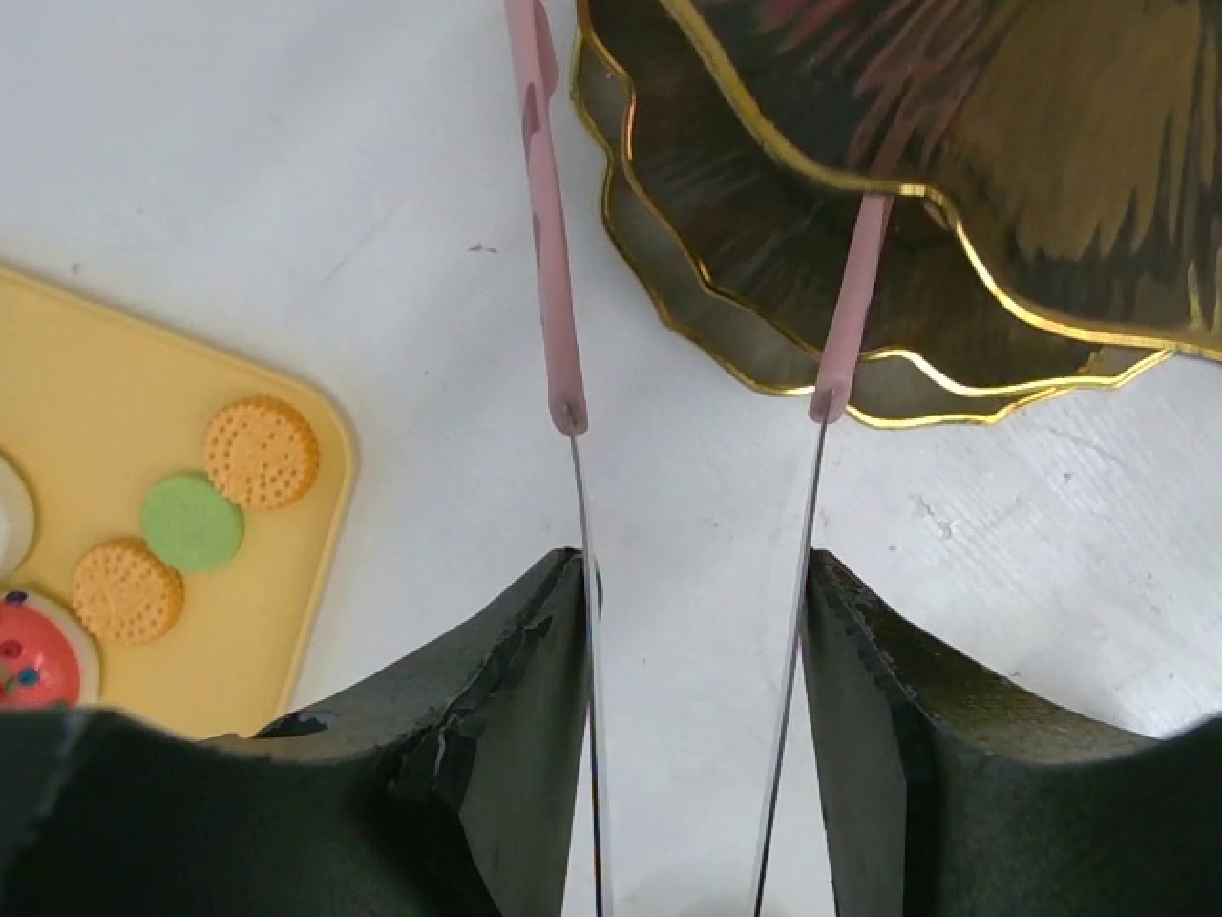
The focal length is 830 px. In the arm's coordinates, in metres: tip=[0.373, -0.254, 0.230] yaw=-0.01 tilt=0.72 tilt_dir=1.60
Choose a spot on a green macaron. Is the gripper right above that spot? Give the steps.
Green macaron: pixel (191, 524)
Going straight down, the gripper lands at: (723, 436)
Offset right in the picture ≈ -0.233 m
Offset up in the picture ≈ -0.040 m
Picture right, in the arm's axes = (cos(yaw), sin(yaw)) = (cos(-0.01), sin(-0.01)) = (1.000, -0.010)
Picture up, in the arm's axes = (-sin(yaw), cos(yaw)) = (0.010, 1.000)
Move = offset right * picture right + offset up * picture up = -0.233 * (1.000, -0.010) + (-0.040) * (0.010, 1.000) = (-0.233, -0.038) m
New position = tip + move = (0.373, -0.254) + (-0.233, -0.038) = (0.140, -0.292) m
Length of the move = sqrt((-0.233)^2 + (-0.038)^2) = 0.236 m
Lined up (within 0.02 m)? 0.236 >= 0.02, so no
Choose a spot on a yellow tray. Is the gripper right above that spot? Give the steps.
Yellow tray: pixel (90, 392)
Going straight down, the gripper lands at: (723, 436)
Offset right in the picture ≈ -0.277 m
Offset up in the picture ≈ 0.017 m
Picture right, in the arm's axes = (cos(yaw), sin(yaw)) = (cos(-0.01), sin(-0.01)) = (1.000, -0.010)
Picture up, in the arm's axes = (-sin(yaw), cos(yaw)) = (0.010, 1.000)
Move = offset right * picture right + offset up * picture up = -0.277 * (1.000, -0.010) + 0.017 * (0.010, 1.000) = (-0.277, 0.020) m
New position = tip + move = (0.373, -0.254) + (-0.277, 0.020) = (0.096, -0.234) m
Length of the move = sqrt((-0.277)^2 + 0.020^2) = 0.278 m
Lined up (within 0.02 m)? 0.278 >= 0.02, so no
